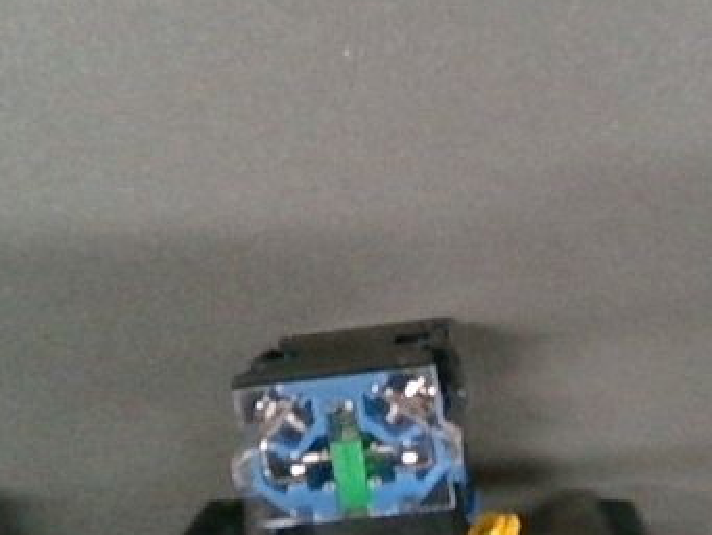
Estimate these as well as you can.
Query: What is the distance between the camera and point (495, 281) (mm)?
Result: 150mm
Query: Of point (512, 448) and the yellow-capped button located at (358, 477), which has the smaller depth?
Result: the yellow-capped button located at (358, 477)
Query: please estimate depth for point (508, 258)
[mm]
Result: 148mm
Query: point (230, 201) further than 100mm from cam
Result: yes
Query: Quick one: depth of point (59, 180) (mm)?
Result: 159mm
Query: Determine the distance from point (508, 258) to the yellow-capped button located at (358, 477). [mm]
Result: 48mm
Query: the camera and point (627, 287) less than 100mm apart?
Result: no
